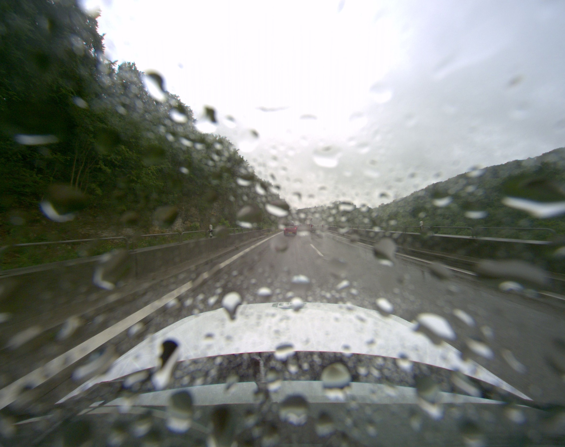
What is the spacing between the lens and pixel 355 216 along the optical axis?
65.7 meters

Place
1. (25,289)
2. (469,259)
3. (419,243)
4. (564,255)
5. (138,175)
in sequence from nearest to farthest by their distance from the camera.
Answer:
(25,289) < (564,255) < (469,259) < (419,243) < (138,175)

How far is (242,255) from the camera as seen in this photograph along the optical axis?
10223 mm

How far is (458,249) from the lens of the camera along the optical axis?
28.4 ft

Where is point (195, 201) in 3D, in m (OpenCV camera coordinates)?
(-11.84, -2.65, 27.45)

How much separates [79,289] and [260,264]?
4.99 metres

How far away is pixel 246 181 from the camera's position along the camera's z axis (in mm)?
45484

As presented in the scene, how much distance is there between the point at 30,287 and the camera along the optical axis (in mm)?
3201

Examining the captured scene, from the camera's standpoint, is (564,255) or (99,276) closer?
(99,276)

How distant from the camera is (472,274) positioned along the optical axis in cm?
602

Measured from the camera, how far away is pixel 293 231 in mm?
26744

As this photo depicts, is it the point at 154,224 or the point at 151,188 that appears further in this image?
the point at 154,224

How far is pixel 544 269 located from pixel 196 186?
2951 centimetres

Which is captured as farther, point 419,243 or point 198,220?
point 198,220

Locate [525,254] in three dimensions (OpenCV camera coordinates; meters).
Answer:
(6.96, 0.92, 6.17)

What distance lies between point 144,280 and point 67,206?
19837 millimetres

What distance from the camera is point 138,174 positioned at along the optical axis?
21778mm

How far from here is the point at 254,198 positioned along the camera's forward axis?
182ft

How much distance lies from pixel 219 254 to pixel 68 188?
61.4 ft

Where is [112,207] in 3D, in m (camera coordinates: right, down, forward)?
(-16.14, -1.31, 19.62)

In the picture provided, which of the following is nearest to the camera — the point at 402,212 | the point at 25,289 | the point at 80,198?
the point at 25,289

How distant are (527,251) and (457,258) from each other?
6.32 ft

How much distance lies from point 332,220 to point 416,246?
203 ft
